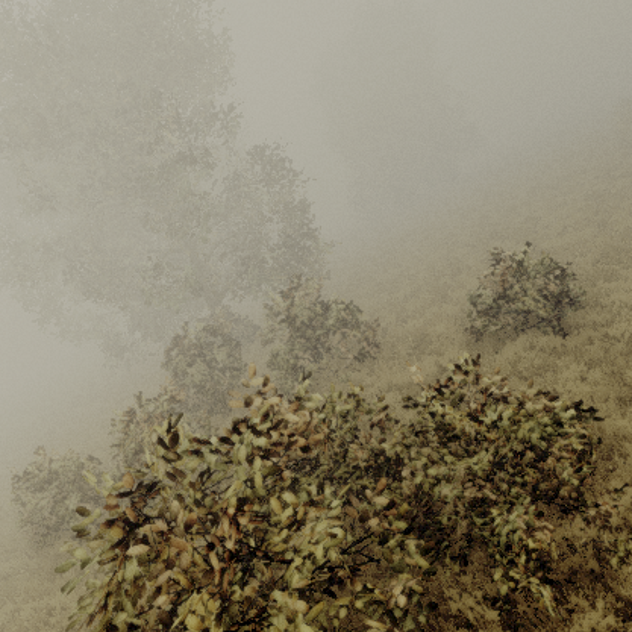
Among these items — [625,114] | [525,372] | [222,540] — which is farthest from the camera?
[625,114]

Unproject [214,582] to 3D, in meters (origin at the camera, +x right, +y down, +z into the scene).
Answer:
(-0.79, 2.05, 3.56)

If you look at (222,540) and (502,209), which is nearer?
(222,540)

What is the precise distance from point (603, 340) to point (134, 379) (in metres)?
21.6

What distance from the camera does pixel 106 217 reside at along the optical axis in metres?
22.8

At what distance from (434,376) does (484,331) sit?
5.55 ft

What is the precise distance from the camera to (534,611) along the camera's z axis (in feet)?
16.3

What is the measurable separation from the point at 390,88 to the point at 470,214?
81.3 ft

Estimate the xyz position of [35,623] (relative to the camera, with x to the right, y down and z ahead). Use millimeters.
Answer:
(-5164, 5660, 8097)

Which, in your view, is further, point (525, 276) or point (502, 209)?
point (502, 209)

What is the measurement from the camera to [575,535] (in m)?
5.90

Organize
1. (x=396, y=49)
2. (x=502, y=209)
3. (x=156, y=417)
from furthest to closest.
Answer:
(x=396, y=49), (x=502, y=209), (x=156, y=417)

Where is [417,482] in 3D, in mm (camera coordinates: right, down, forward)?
(1047, 1795, 5313)

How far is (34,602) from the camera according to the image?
27.2 feet

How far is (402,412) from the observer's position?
9.14m

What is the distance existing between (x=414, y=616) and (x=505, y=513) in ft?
5.20

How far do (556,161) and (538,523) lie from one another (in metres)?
31.9

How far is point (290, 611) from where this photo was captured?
362cm

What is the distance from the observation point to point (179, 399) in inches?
417

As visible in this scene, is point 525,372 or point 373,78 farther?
point 373,78
